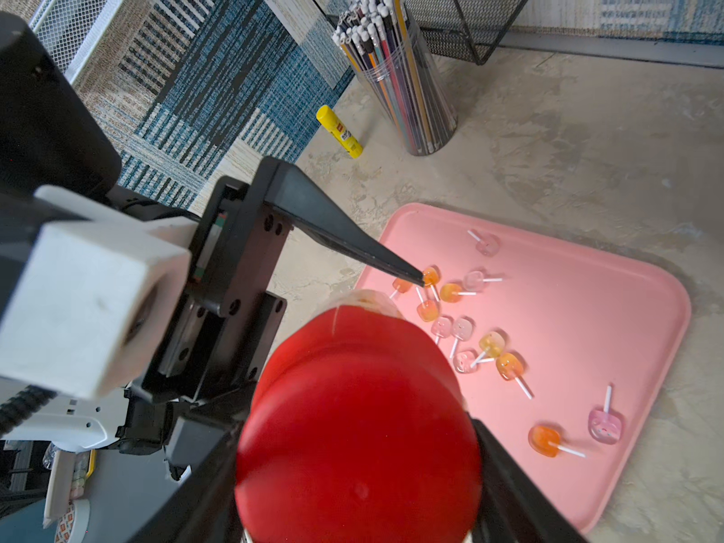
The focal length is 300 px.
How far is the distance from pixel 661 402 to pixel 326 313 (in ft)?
0.937

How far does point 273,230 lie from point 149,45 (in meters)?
0.563

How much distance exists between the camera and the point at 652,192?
286mm

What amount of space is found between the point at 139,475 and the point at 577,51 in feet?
3.180

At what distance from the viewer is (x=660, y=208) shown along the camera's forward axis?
279 mm

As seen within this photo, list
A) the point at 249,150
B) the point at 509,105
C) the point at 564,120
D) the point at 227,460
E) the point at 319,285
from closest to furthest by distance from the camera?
the point at 227,460
the point at 564,120
the point at 509,105
the point at 319,285
the point at 249,150

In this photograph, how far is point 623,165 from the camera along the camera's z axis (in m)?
0.306

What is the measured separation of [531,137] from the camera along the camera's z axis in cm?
37.0

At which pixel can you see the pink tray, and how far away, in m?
(585, 306), 0.283 m

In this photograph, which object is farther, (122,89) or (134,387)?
(122,89)

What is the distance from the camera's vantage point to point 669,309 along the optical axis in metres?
0.251

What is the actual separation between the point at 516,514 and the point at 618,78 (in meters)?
0.439

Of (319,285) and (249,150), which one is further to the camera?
(249,150)

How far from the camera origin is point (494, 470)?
0.076 meters

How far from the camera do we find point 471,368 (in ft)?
1.044

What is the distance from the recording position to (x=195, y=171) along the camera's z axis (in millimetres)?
624

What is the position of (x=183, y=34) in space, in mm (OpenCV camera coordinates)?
(-304, -375, 507)

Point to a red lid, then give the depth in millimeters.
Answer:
(359, 423), 80 millimeters

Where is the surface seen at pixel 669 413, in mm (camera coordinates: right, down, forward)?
(231, 99, 235)
